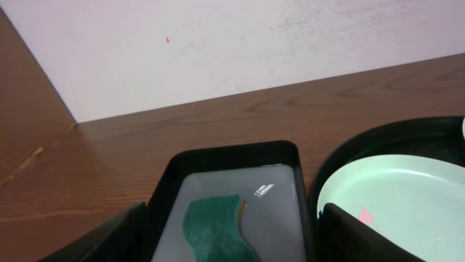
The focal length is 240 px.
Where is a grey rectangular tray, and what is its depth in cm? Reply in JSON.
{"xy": [276, 190], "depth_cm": 31.3}
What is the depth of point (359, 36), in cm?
52.8
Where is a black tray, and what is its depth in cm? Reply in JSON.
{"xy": [393, 138], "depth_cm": 34.2}
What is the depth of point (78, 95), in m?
0.65
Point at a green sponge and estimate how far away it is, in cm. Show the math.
Location: (217, 229)
Endpoints: (186, 241), (238, 227)
Span in pixels = √((238 − 186)² + (241 − 227)²) = 54 px
Physical span ≈ 5.7 cm
Depth = focal length × physical span / span in pixels = 240 × 5.7 / 54 = 25.3 cm
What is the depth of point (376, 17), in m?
0.51
